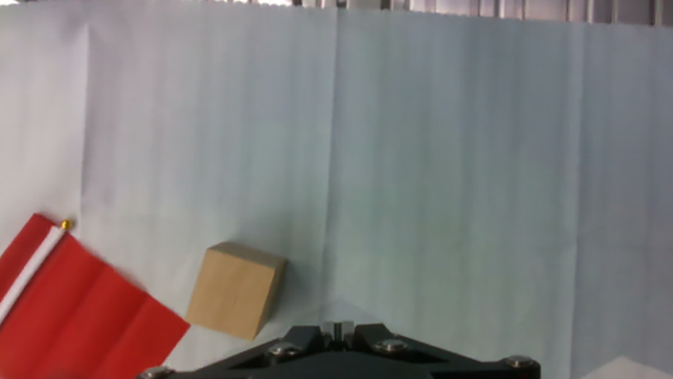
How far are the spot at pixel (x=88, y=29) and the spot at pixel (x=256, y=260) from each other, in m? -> ~0.26 meters
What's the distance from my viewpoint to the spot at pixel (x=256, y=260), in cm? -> ~47 centimeters
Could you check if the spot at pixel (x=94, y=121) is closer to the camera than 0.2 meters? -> No
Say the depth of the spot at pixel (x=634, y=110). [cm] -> ~50 centimeters
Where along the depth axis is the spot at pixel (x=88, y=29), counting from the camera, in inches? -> ~20 inches
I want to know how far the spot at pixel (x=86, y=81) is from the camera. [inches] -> ~20 inches
